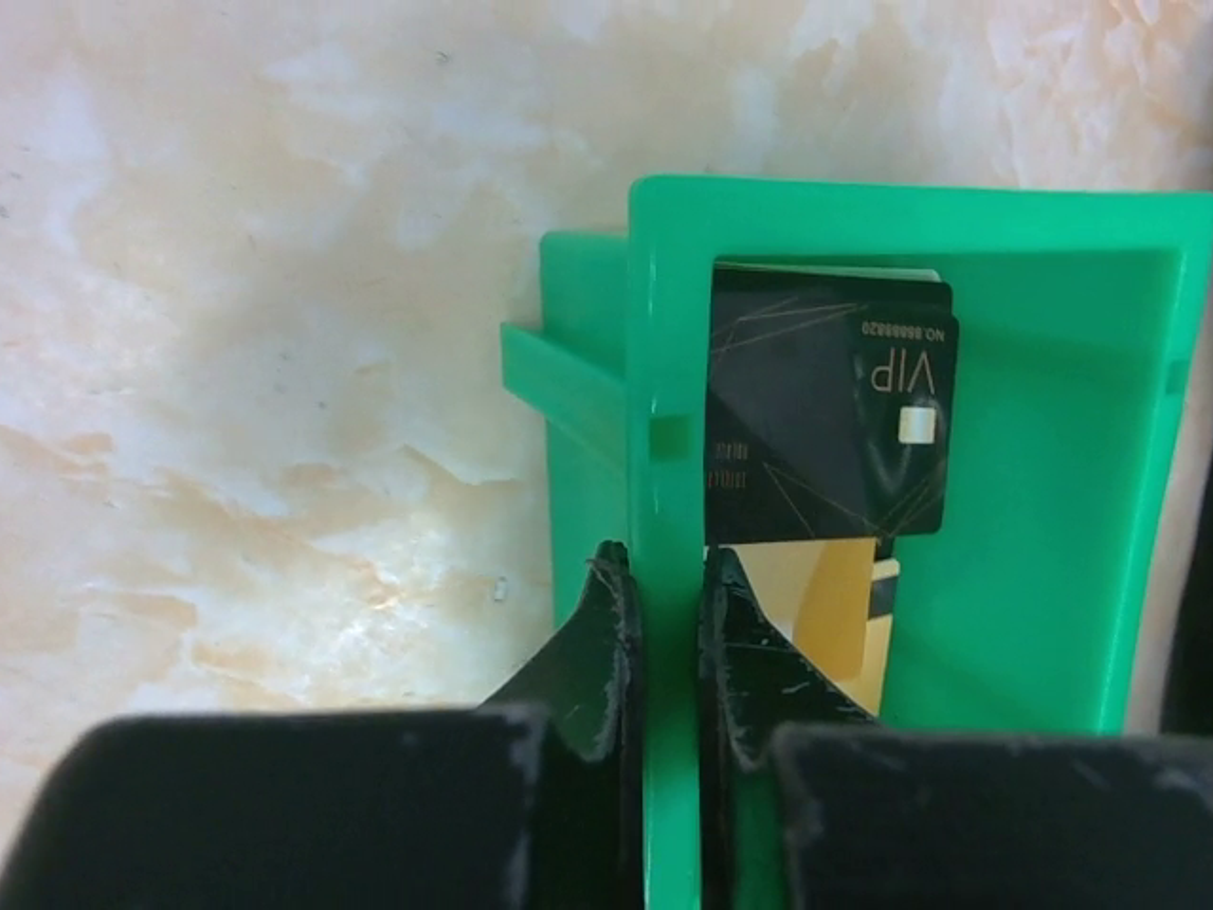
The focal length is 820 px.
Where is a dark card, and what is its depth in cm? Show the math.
Location: (831, 364)
Edges: (822, 539), (836, 276)
Apparent size = √((836 − 822)² + (539 − 276)²) = 263 px
Real size ≈ 5.4 cm
Depth = focal length × real size ÷ apparent size = 820 × 5.4 ÷ 263 = 16.8 cm
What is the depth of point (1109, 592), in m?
0.174
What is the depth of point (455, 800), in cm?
3.1
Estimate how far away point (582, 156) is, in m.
0.176
